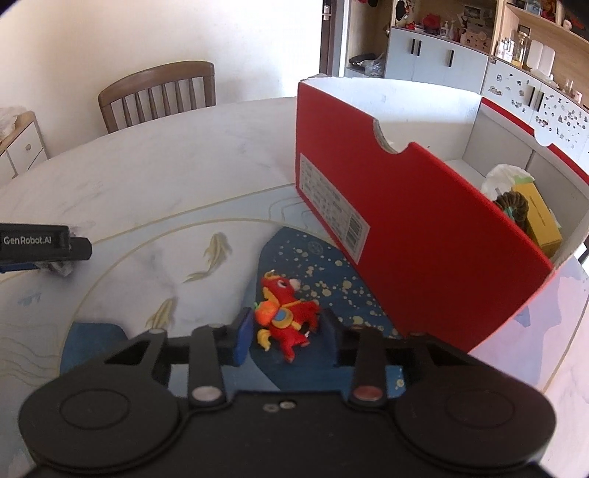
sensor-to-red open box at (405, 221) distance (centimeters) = 13.5
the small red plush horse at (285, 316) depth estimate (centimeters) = 14.4
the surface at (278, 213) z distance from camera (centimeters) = 24.5
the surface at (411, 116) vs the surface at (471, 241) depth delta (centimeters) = 15.8
